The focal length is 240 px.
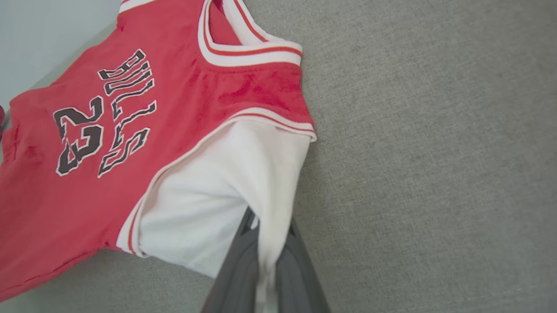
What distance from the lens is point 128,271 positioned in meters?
0.21

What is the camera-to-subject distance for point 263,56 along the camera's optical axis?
17.7 centimetres

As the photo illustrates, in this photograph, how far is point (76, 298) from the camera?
0.23 m

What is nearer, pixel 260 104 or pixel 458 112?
pixel 458 112

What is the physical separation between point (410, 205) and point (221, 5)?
0.776ft

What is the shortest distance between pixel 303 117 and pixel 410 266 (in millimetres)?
108

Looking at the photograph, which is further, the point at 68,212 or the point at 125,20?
the point at 125,20

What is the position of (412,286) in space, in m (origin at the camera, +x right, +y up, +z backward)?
(0.074, -0.072, -0.132)

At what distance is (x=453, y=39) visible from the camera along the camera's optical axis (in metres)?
0.15

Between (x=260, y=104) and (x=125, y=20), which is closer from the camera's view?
(x=260, y=104)

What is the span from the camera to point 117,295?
8.23 inches

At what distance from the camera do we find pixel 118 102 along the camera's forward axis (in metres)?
0.24

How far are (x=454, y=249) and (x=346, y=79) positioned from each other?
0.387 ft

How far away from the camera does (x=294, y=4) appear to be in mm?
209

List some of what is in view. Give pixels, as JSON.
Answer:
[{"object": "white sleeve", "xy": [202, 203]}]

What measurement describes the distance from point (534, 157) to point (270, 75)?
0.16 meters

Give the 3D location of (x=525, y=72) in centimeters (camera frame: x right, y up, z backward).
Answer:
(13.4, 4.6, -13.0)

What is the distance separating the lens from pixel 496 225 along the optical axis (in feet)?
0.41
